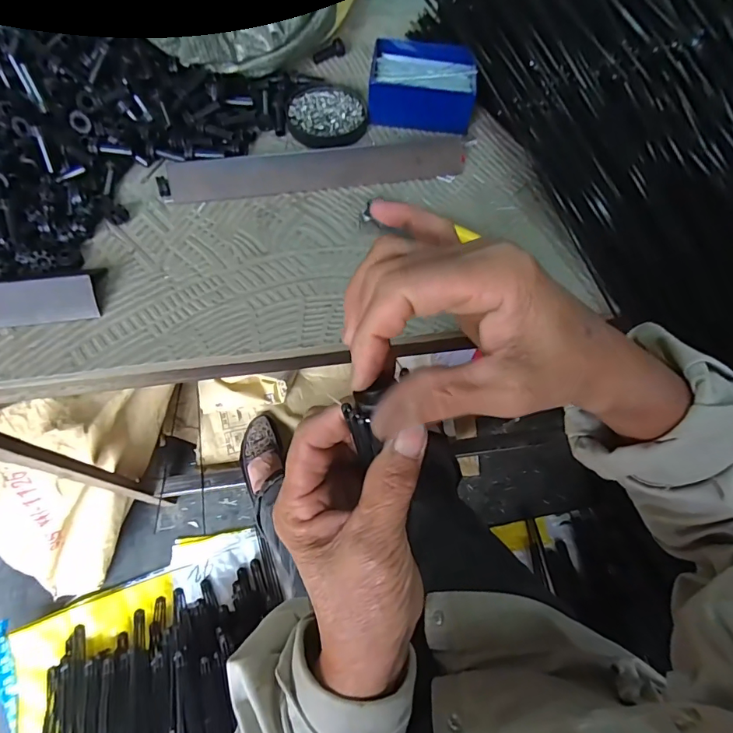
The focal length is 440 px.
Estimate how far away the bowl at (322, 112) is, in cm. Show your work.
Edges: (285, 116), (367, 116)
Actual size ≈ 8.8 cm
Size in the image = 367 - 285 = 82 px
Depth = focal length * actual size / size in the image = 440 * 8.8 / 82 = 47.2 cm
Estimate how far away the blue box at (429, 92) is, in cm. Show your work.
Edges: (368, 86), (477, 86)
Actual size ≈ 11.7 cm
Size in the image = 477 - 368 = 109 px
Depth = focal length * actual size / size in the image = 440 * 11.7 / 109 = 47.2 cm
